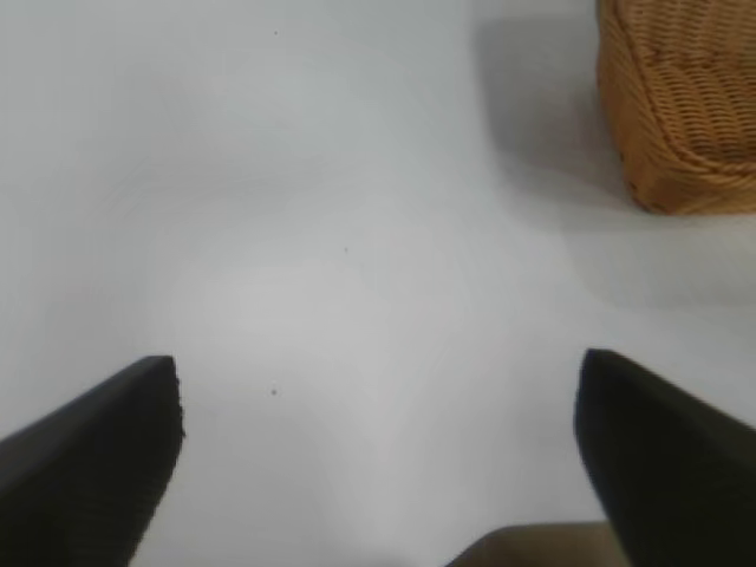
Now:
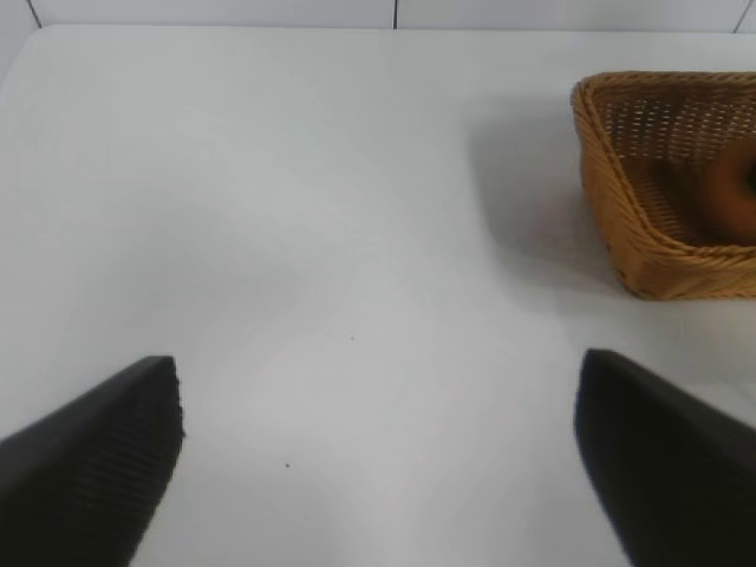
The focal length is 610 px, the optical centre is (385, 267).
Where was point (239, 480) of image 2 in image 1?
[223, 406]
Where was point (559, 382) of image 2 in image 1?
[559, 304]
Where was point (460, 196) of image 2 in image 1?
[461, 95]
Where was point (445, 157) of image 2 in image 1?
[446, 48]
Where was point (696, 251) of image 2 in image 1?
[721, 168]
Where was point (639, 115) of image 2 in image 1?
[671, 1]
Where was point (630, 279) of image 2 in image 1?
[641, 192]
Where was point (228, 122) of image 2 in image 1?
[201, 2]
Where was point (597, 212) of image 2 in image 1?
[612, 116]
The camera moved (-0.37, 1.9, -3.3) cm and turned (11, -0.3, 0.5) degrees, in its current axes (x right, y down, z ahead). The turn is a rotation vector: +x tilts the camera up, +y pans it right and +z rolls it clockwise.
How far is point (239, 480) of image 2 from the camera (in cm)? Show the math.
Match in image 1: (223, 406)
Lens distortion: small
With the camera's turn undone = (223, 406) rotated by (-11, 0.3, -0.5) degrees = (218, 538)
Parallax in y = 538 − 480 = 58 px
Pixels from centre = 538 − 267 = 271 px
Depth = (focal length × move down − pixels from centre × move ahead) ÷ parallax = (610 × 1.9 − 271 × (-3.3)) ÷ 58 = (1159 − (-894.3)) ÷ 58 = 2053.3 ÷ 58 = 35.4 cm
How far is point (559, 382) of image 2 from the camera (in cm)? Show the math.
Match in image 1: (559, 304)
Lens distortion: small
With the camera's turn undone = (559, 304) rotated by (-11, 0.3, -0.5) degrees = (569, 423)
Parallax in y = 423 − 382 = 41 px
Pixels from centre = 423 − 267 = 156 px
Depth = (focal length × move down − pixels from centre × move ahead) ÷ parallax = (610 × 1.9 − 156 × (-3.3)) ÷ 41 = (1159 − (-514.8)) ÷ 41 = 1673.8 ÷ 41 = 40.8 cm
